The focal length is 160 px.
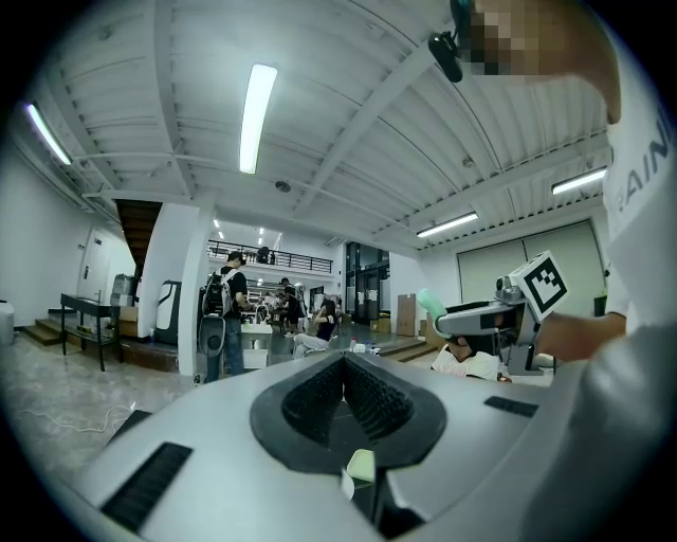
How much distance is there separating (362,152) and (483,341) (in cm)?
206.6

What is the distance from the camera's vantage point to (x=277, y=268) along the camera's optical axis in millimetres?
4443

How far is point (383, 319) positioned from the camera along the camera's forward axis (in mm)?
5133

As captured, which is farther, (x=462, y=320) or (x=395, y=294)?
(x=395, y=294)

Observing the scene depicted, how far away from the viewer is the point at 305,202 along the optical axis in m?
2.34

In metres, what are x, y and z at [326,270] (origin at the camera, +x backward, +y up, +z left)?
(-5.073, 0.086, 0.445)

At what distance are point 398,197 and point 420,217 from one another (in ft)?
2.26

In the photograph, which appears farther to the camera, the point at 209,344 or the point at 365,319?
the point at 365,319

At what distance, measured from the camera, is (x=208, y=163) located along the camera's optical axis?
155.2 cm

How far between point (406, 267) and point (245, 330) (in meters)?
4.73

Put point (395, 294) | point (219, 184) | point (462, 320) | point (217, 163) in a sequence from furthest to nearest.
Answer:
point (395, 294) > point (219, 184) > point (217, 163) > point (462, 320)

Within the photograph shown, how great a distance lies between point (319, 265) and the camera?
16.444ft

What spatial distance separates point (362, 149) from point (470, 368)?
7.252ft

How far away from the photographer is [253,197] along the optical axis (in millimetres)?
2375

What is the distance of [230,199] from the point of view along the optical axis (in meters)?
2.20

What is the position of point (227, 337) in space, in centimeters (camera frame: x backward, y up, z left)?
(-155.8, -74.2, 130.0)

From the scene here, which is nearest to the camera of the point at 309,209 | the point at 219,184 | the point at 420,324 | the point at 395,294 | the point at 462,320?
the point at 462,320

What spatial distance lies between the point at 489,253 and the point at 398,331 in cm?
336.9

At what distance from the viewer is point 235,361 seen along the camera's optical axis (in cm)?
158.6

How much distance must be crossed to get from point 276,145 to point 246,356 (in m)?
2.68

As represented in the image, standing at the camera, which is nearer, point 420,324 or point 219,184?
point 219,184

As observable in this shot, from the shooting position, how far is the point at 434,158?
59.80 inches

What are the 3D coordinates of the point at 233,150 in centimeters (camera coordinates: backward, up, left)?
(-145.1, 149.7, 130.6)
